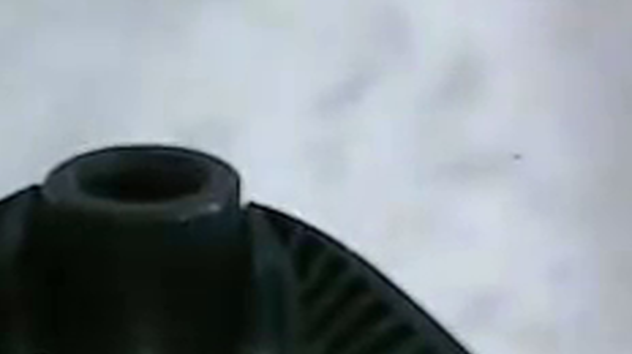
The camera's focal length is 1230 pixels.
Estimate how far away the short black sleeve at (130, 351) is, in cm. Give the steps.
Actual size: about 2.1 cm
Edge pixels: (39, 351), (249, 351)
Size in pixels = 249 - 39 = 210 px
Distance from the camera = focal length * actual size / size in pixels = 1230 * 2.1 / 210 = 12.3 cm
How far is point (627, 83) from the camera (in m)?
0.186
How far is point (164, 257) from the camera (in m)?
0.118
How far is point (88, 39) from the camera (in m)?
0.172
